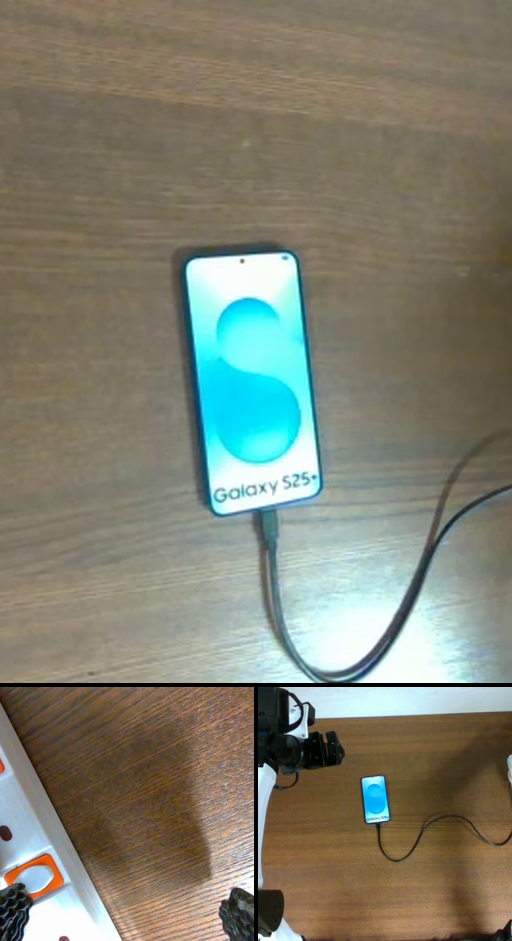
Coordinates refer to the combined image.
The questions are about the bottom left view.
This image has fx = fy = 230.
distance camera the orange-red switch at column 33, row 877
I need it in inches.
3.9
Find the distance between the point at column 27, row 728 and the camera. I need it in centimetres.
11.0
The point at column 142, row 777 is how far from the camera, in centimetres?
10.6
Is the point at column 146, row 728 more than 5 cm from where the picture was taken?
yes
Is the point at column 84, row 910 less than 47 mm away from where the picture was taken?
no
